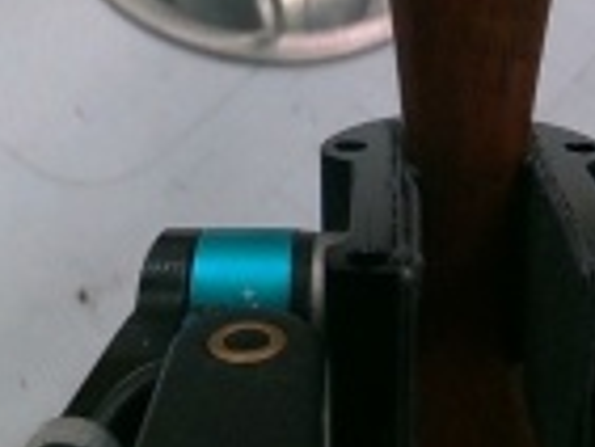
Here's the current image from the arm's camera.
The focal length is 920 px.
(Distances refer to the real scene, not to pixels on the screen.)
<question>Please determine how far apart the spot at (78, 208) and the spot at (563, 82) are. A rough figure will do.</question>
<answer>16 centimetres</answer>
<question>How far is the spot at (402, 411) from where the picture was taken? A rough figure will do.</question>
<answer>8 centimetres</answer>
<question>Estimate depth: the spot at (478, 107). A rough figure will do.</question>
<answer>9 centimetres</answer>
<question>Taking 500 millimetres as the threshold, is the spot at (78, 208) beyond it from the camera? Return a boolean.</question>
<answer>False</answer>
